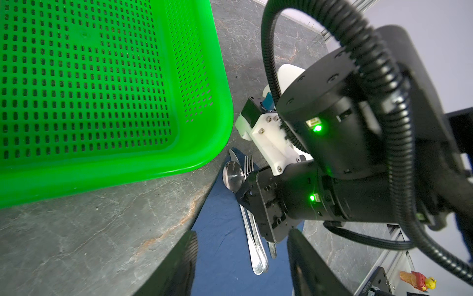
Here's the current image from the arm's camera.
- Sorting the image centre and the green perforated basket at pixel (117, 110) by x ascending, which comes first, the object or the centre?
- the object
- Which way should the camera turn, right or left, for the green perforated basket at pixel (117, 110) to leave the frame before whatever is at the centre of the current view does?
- right
